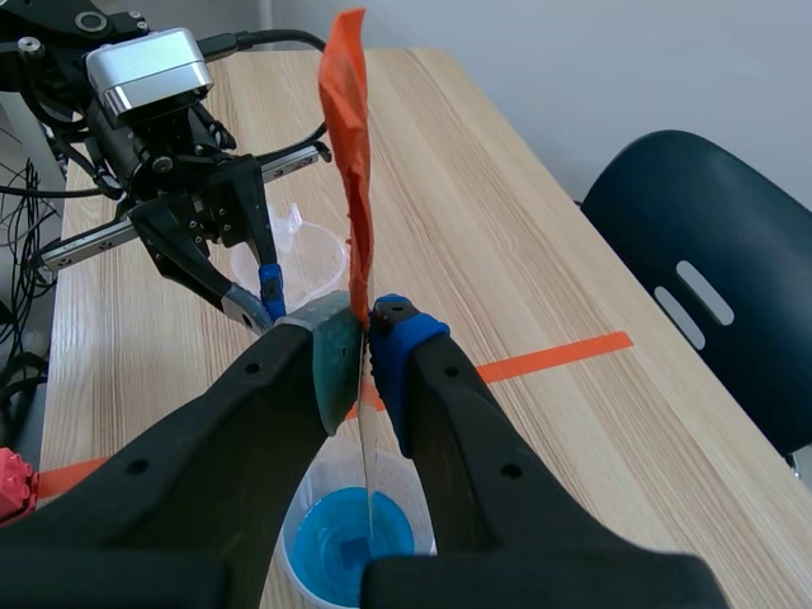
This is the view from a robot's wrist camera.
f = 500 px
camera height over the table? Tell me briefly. The camera is 39.6 cm above the table.
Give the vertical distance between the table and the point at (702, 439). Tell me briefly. Measured up from the table, the point at (702, 439) is at 0.0 cm.
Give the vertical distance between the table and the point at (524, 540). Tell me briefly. Measured up from the table, the point at (524, 540) is at 33.9 cm.
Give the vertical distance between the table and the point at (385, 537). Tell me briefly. Relative to the table, the height of the point at (385, 537) is 2.5 cm.
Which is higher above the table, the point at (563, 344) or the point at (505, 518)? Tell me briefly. The one that's higher is the point at (505, 518).
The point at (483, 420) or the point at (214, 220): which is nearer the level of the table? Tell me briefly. The one that's lower is the point at (214, 220).
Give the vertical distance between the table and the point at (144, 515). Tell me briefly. Measured up from the table, the point at (144, 515) is at 33.4 cm.
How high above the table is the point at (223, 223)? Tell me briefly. The point at (223, 223) is 19.6 cm above the table.
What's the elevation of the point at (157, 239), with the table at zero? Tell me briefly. The point at (157, 239) is 21.3 cm above the table.
